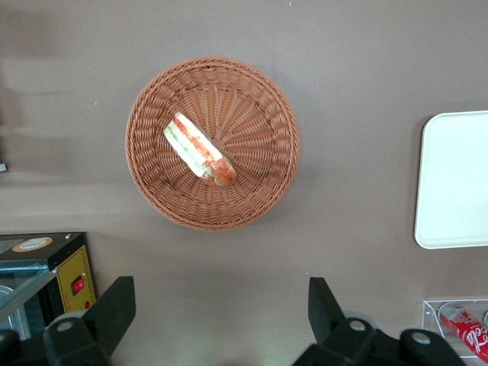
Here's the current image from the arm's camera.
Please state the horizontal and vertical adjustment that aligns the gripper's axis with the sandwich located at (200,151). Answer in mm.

The gripper should go 55 mm left and 58 mm up.

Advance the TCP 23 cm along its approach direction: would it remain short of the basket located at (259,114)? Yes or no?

Yes.

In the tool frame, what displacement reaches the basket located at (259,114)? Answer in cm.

In the gripper's frame, the offset from the fingertips to the basket located at (259,114) is 3.8 cm right, 11.8 cm up and 38.7 cm forward.

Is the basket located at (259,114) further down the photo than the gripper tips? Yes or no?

No.

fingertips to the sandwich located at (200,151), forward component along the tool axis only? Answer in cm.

Approximately 29.7 cm.

